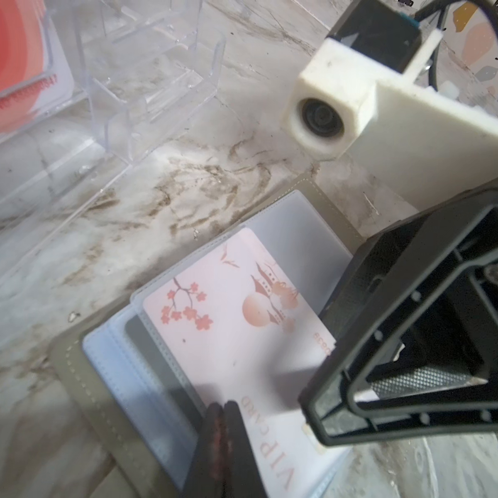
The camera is 11.3 cm above the work surface.
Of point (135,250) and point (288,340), point (288,340) is higher.
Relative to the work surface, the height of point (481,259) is 7.5 cm.
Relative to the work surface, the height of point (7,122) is 2.7 cm.
